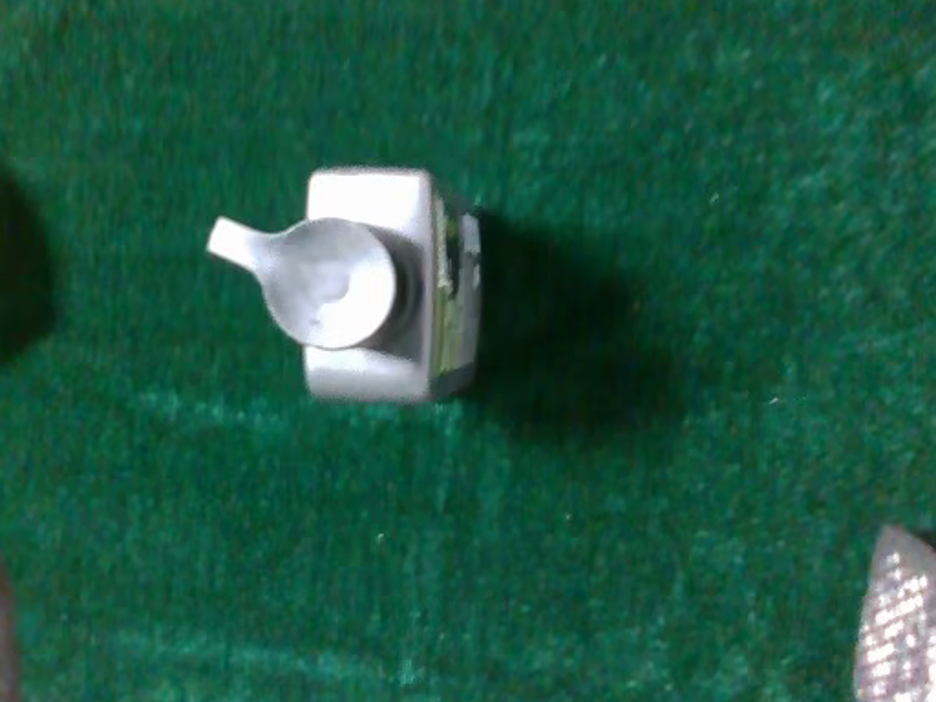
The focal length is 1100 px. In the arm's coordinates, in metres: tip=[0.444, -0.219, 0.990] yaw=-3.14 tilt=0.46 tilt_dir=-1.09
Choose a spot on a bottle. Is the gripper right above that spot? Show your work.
Bottle: pixel (375, 282)
Spot straight below the gripper: (574, 437)
Offset right in the picture ≈ -0.038 m
Offset up in the picture ≈ 0.046 m
Picture right, in the arm's axes = (cos(yaw), sin(yaw)) = (cos(-3.14), sin(-3.14)) = (-1.000, -0.002)
Picture up, in the arm's axes = (-sin(yaw), cos(yaw)) = (0.002, -1.000)
Move = offset right × picture right + offset up × picture up = -0.038 × (-1.000, -0.002) + 0.046 × (0.002, -1.000) = (0.038, -0.046) m
Target = tip + move = (0.444, -0.219) + (0.038, -0.046) = (0.482, -0.265) m
Distance to move = √(0.038² + (-0.046)²) = 0.060 m
Lined up (within 0.02 m)? 0.060 ≥ 0.02, so no
